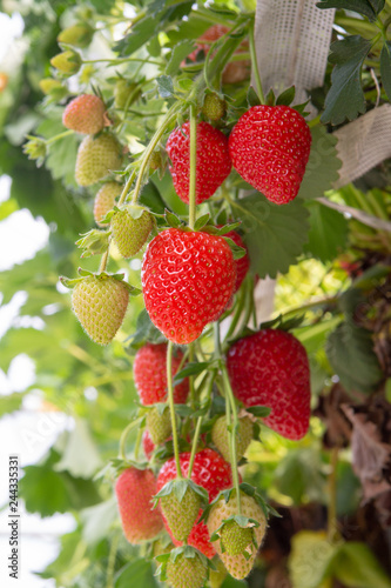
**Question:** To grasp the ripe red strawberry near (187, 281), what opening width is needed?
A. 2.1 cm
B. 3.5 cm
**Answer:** B.

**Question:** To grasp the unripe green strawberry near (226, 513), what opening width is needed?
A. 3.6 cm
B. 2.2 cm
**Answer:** B.

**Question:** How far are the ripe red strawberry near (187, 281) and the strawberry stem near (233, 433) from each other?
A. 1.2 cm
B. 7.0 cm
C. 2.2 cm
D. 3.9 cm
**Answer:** B.

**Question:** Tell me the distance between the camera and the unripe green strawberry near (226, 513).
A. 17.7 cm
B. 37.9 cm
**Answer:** B.

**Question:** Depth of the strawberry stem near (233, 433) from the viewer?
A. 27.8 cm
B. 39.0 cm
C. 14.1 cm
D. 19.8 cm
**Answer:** B.

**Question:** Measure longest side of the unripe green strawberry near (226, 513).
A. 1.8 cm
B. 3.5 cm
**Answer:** B.

